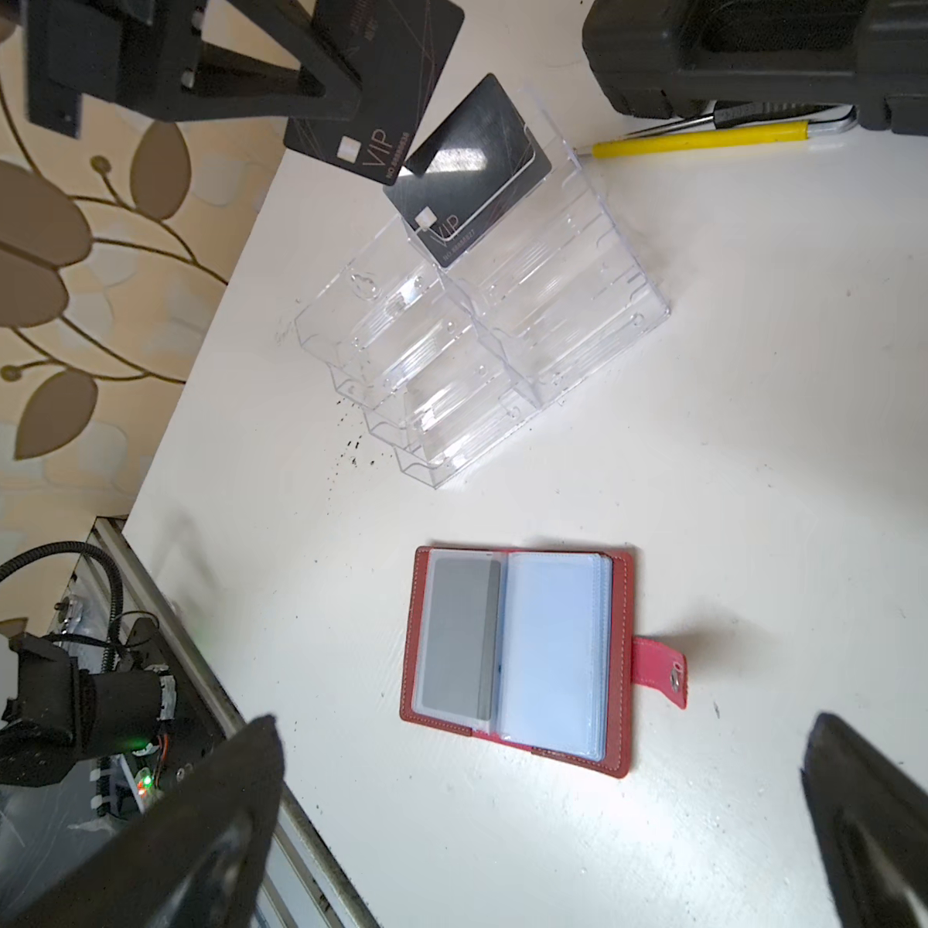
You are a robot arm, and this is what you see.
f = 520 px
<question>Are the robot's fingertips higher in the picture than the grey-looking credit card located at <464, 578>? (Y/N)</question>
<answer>N</answer>
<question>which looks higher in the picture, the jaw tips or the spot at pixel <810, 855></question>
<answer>the jaw tips</answer>
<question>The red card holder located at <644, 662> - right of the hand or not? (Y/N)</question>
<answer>Y</answer>
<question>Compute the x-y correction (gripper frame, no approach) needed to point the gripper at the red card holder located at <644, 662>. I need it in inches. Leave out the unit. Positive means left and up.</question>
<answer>[-2.1, -4.6]</answer>
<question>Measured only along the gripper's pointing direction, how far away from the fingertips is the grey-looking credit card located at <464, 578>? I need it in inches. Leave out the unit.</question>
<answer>7.7</answer>
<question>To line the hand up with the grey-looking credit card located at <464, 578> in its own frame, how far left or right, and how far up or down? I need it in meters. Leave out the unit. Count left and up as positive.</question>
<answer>[0.046, -0.122]</answer>
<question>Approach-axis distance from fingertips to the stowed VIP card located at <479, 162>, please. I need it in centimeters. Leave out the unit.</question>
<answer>25.0</answer>
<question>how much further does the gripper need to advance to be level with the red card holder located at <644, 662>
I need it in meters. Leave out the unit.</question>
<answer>0.129</answer>
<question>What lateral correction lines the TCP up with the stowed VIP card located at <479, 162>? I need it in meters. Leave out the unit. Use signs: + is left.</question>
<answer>0.032</answer>
